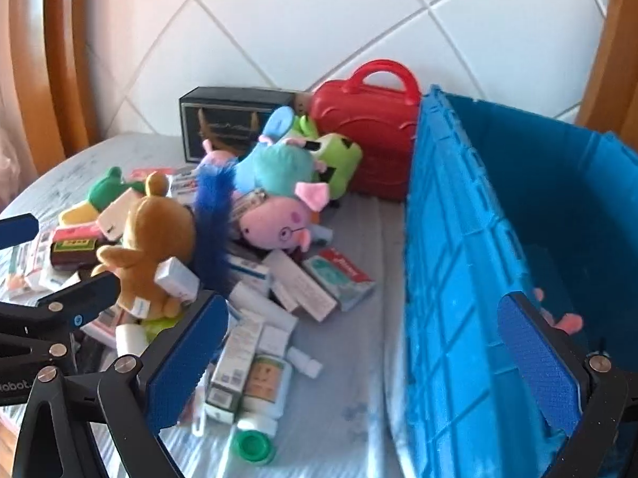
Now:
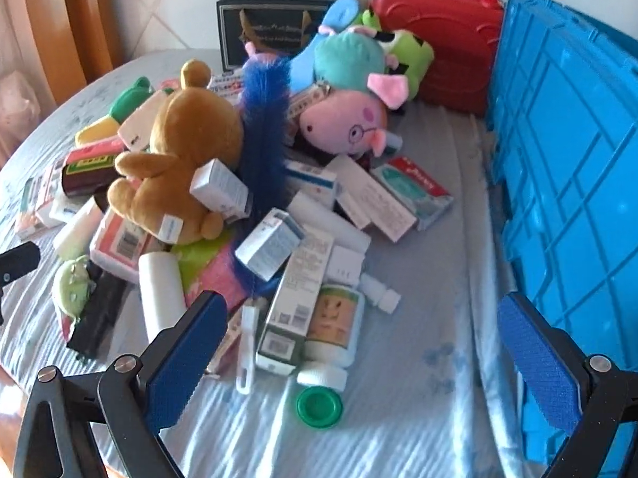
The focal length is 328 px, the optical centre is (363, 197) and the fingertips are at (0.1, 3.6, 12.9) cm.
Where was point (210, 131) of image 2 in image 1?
[169, 233]
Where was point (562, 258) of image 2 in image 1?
[428, 337]
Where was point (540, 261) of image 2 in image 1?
[416, 339]
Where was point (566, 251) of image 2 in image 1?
[430, 331]
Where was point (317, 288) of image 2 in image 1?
[250, 357]
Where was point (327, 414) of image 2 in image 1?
[258, 451]
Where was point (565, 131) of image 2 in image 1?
[434, 236]
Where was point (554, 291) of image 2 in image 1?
[423, 362]
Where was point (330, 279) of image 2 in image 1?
[262, 351]
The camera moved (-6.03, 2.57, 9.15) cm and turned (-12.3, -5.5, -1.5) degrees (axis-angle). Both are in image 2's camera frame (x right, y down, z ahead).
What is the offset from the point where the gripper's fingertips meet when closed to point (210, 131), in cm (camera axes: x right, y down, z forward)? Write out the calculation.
In image 1: (169, 233)
Lens distortion: too large to triangulate
Depth ≈ 30.2 cm
Right of the camera ≈ -15.5 cm
Down from the camera ≈ -6.7 cm
From the fingertips = (right, down, depth) − fingertips = (-15.5, -6.7, 30.2) − (0.1, 3.6, 12.9) = (-15.6, -10.3, 17.3) cm
If I closed now, would that point be between the fingertips? no
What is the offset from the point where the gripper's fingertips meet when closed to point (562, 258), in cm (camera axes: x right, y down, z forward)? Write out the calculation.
In image 1: (428, 337)
Lens distortion: too large to triangulate
Depth ≈ 20.5 cm
Right of the camera ≈ 14.6 cm
Down from the camera ≈ 4.5 cm
From the fingertips = (right, down, depth) − fingertips = (14.6, 4.5, 20.5) − (0.1, 3.6, 12.9) = (14.5, 0.9, 7.6) cm
If I closed now, would that point be between the fingertips? no
